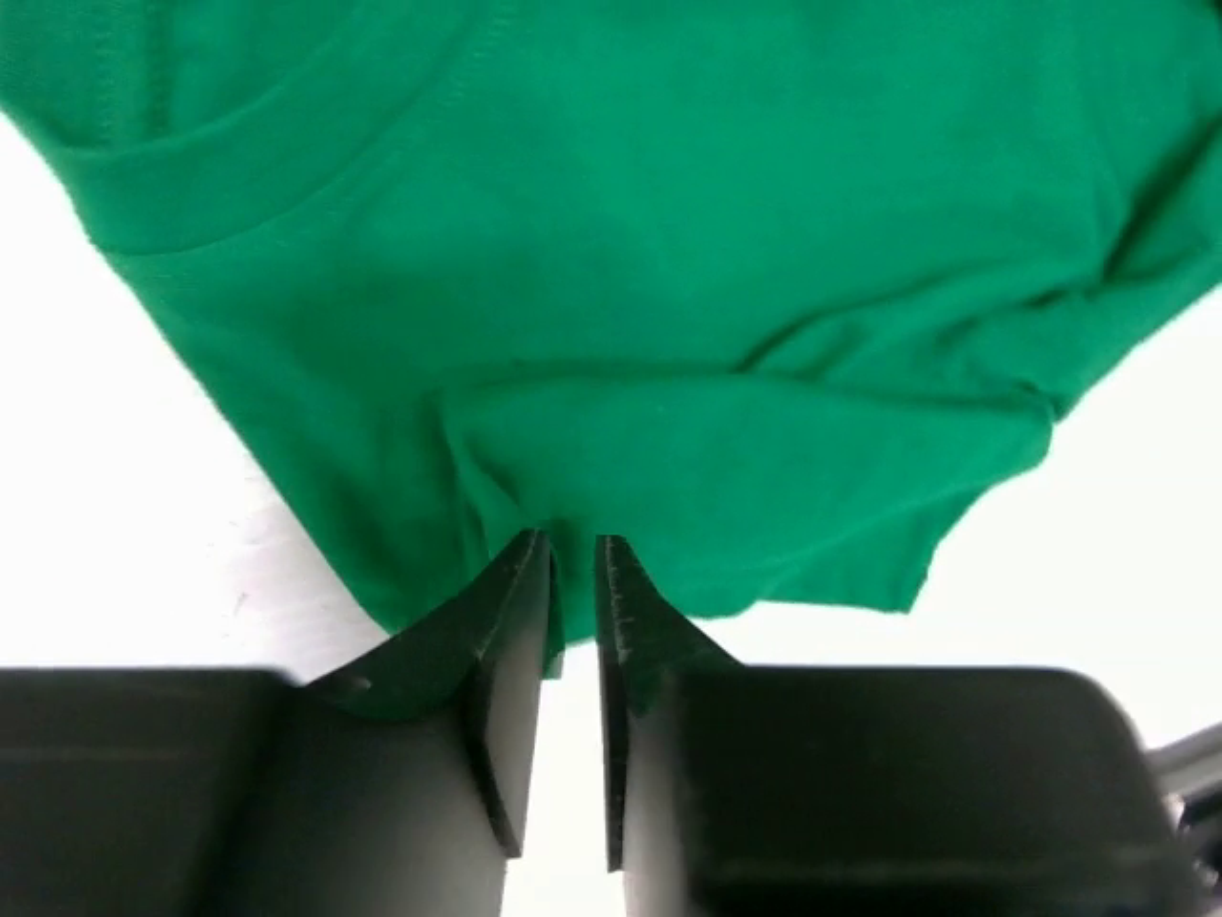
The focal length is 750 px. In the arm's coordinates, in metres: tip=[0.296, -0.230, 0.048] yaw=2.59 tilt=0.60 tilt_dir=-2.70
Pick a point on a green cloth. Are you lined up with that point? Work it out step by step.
Green cloth: at (722, 285)
Where the gripper would land, going straight down: (531, 494)
Error right in the image ≈ 0.049 m
Error up in the image ≈ 0.045 m
Image right, in the arm's axes = (cos(yaw), sin(yaw)) = (cos(2.59), sin(2.59)) = (-0.852, 0.524)
Image up, in the arm's axes = (-sin(yaw), cos(yaw)) = (-0.524, -0.852)
Move = error right × image right + error up × image up = 0.049 × (-0.852, 0.524) + 0.045 × (-0.524, -0.852) = (-0.065, -0.013) m
New position = tip + move = (0.296, -0.230) + (-0.065, -0.013) = (0.231, -0.243) m
Distance to move = √((-0.065)² + (-0.013)²) = 0.066 m
Lined up (within 0.02 m)? 0.066 ≥ 0.02, so no
